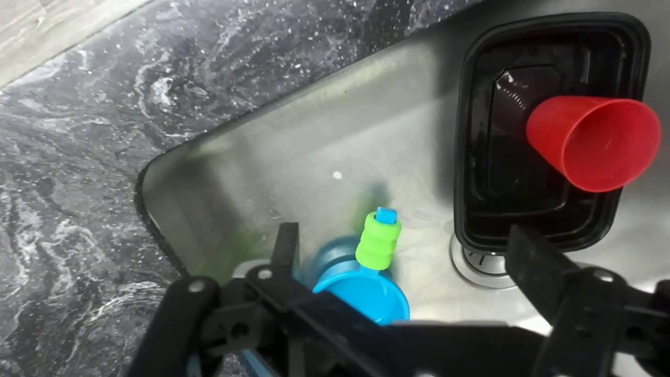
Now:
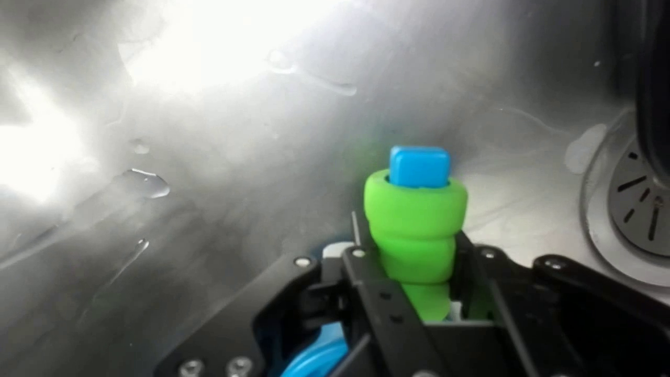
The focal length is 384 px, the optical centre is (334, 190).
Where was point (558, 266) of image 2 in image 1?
on the gripper
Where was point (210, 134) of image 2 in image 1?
[302, 193]
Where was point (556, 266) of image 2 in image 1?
on the gripper
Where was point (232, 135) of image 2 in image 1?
[311, 195]
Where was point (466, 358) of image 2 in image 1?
on the gripper
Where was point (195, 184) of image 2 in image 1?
[291, 211]
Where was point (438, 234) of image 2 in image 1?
[386, 247]
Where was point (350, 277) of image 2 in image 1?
on the gripper
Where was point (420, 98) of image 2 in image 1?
[388, 192]
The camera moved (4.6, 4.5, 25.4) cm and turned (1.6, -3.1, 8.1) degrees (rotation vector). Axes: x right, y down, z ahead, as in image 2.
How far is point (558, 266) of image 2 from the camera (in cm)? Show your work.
In image 1: it moves with the camera, so can't triangulate
Depth by eye ~ 11.9 cm
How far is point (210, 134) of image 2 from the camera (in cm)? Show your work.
In image 1: (302, 193)
Lens distortion: small
Corrected for the turn = (302, 193) rotated by (-1.6, 3.1, -8.1) degrees = (324, 207)
Parallax in x = 324 - 210 = 114 px
Pixels from centre = 324 - 334 = -10 px
Depth = (focal length * move right - pixels from centre * move ahead) / parallax = (384 * 4.6 - (-10) * 25.4) / 114 = (1766.4 - (-254)) / 114 = 2020.4 / 114 = 17.7 cm
